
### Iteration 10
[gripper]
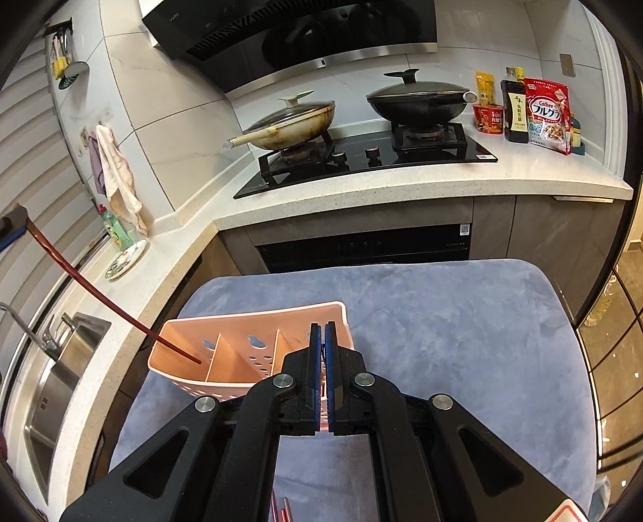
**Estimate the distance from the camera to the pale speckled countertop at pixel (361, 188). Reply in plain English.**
The image puts the pale speckled countertop at pixel (361, 188) at a depth of 520 millimetres.

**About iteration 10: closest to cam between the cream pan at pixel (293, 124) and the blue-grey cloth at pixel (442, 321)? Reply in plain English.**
Of the two, the cream pan at pixel (293, 124) and the blue-grey cloth at pixel (442, 321), the one nearest the camera is the blue-grey cloth.

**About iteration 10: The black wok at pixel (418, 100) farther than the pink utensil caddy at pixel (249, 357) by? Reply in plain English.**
How much farther the black wok at pixel (418, 100) is than the pink utensil caddy at pixel (249, 357) from the camera: 247 millimetres.


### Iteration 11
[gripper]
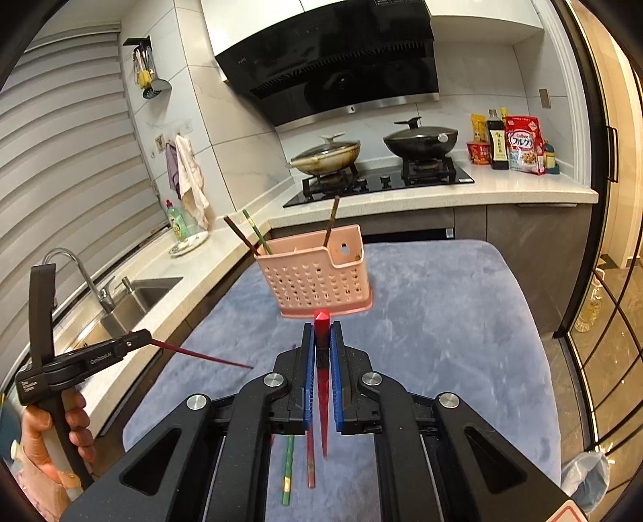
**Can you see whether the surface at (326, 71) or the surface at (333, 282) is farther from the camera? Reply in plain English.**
Between the surface at (326, 71) and the surface at (333, 282), the more distant from the lens is the surface at (326, 71).


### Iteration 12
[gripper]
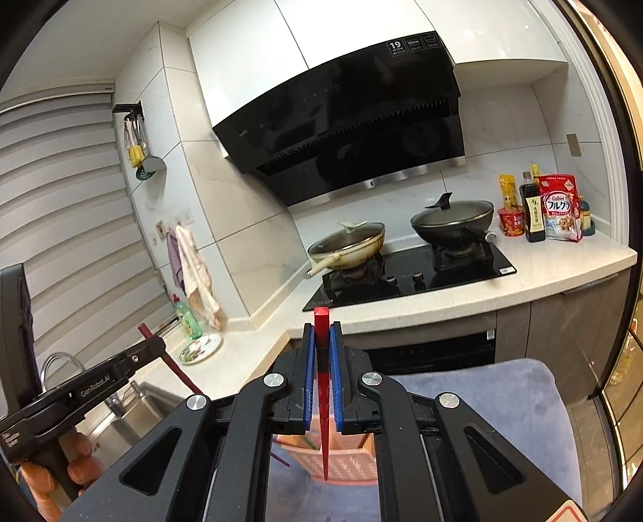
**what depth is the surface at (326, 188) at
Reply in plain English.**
In camera coordinates, the surface at (326, 188) has a depth of 1114 millimetres.

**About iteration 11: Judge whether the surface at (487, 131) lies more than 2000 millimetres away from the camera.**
No


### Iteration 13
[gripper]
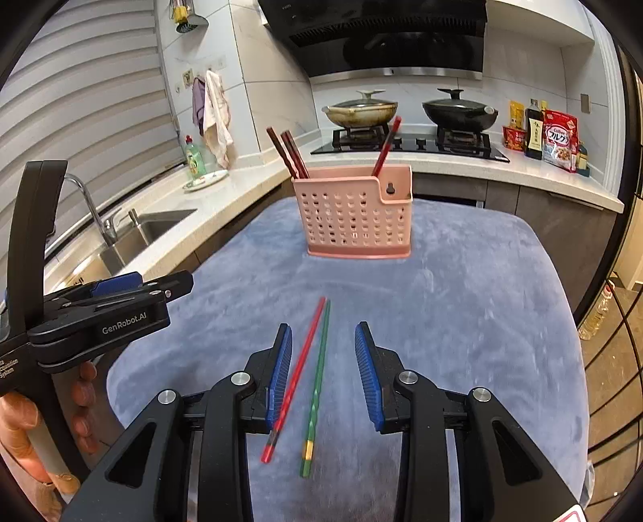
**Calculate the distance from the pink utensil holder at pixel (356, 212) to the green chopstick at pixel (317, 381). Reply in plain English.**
The 3D distance between the pink utensil holder at pixel (356, 212) and the green chopstick at pixel (317, 381) comes to 249 millimetres.

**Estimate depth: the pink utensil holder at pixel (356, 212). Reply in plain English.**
From the viewpoint of this photo, the pink utensil holder at pixel (356, 212) is 376 millimetres away.

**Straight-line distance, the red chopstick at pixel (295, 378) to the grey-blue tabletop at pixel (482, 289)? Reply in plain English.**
Measured in 3D, the distance from the red chopstick at pixel (295, 378) to the grey-blue tabletop at pixel (482, 289) is 295 millimetres.


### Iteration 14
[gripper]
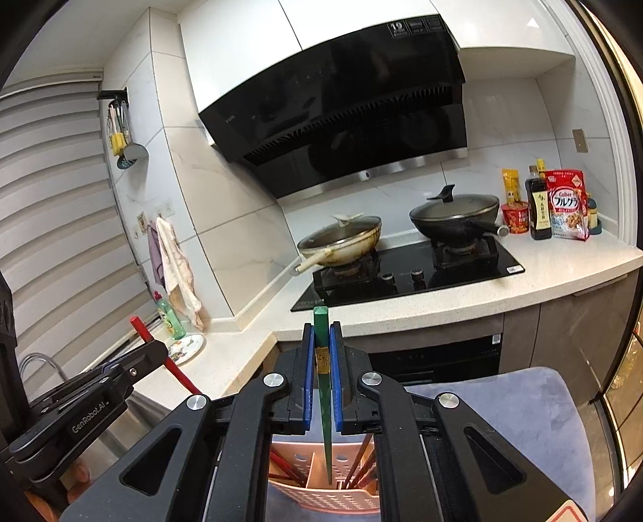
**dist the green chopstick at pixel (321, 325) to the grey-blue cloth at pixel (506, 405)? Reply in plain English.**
The segment joining the green chopstick at pixel (321, 325) and the grey-blue cloth at pixel (506, 405) has a length of 436 millimetres.

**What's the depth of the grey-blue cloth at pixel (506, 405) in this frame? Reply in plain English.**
From the lens, the grey-blue cloth at pixel (506, 405) is about 304 millimetres away.

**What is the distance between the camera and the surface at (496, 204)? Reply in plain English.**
Measured from the camera, the surface at (496, 204) is 614 millimetres away.

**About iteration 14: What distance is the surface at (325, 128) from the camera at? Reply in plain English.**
Measured from the camera, the surface at (325, 128) is 809 millimetres away.

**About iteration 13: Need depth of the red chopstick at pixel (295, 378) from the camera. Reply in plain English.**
The camera is separated from the red chopstick at pixel (295, 378) by 265 millimetres.


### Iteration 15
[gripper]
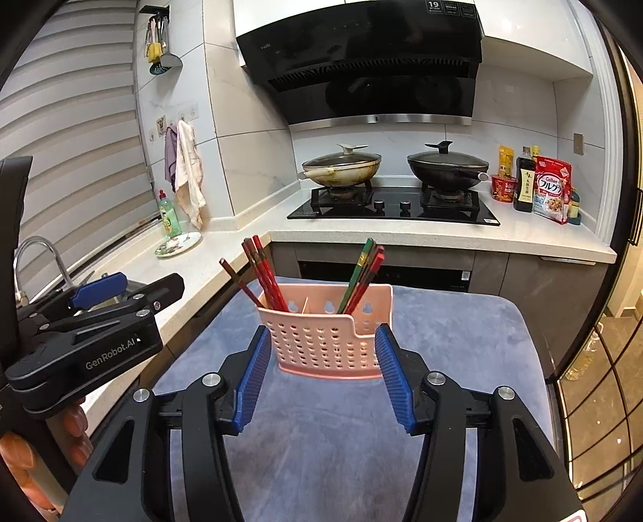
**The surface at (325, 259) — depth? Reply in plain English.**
In camera coordinates, the surface at (325, 259) has a depth of 835 millimetres.

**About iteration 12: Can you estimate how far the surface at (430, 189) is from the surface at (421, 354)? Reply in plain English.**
The surface at (421, 354) and the surface at (430, 189) sit about 738 millimetres from each other.

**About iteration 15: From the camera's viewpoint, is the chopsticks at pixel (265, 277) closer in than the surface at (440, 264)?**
Yes

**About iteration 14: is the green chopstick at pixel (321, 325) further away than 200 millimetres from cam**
No

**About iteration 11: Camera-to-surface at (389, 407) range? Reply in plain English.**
The surface at (389, 407) appears at a camera distance of 63 millimetres.

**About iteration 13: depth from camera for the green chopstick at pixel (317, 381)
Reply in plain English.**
The distance from the camera to the green chopstick at pixel (317, 381) comes out to 259 millimetres.

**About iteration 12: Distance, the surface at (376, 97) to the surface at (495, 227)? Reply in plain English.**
A straight line from the surface at (376, 97) to the surface at (495, 227) would be 797 millimetres long.

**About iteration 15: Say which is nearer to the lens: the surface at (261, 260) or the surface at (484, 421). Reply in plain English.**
In the depth comparison of the surface at (261, 260) and the surface at (484, 421), the closer one is the surface at (484, 421).

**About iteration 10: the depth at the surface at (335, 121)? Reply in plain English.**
In camera coordinates, the surface at (335, 121) has a depth of 928 millimetres.

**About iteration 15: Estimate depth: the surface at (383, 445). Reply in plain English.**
The surface at (383, 445) sits 269 millimetres from the camera.

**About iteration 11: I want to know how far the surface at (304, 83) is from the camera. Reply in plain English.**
From where the picture was taken, the surface at (304, 83) is about 934 millimetres away.

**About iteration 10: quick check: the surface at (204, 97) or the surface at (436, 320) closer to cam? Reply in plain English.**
Looking at the surface at (204, 97) and the surface at (436, 320), the camera sits closer to the surface at (436, 320).

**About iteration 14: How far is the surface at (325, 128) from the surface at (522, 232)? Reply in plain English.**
The estimated distance from the surface at (522, 232) to the surface at (325, 128) is 867 millimetres.

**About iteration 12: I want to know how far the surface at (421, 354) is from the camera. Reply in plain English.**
From where the picture was taken, the surface at (421, 354) is about 716 millimetres away.

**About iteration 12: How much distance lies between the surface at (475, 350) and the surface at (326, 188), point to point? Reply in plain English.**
The surface at (475, 350) and the surface at (326, 188) are 908 millimetres apart.

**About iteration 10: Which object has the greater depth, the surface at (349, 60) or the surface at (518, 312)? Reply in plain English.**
Comparing how far the surface at (349, 60) and the surface at (518, 312) are from the camera, the farther is the surface at (349, 60).

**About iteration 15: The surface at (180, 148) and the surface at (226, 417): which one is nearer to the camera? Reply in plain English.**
Looking at the surface at (180, 148) and the surface at (226, 417), what sits nearer the lens is the surface at (226, 417).

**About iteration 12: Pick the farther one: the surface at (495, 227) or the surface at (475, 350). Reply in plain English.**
Checking the surface at (495, 227) against the surface at (475, 350), the farther from the camera turns out to be the surface at (495, 227).

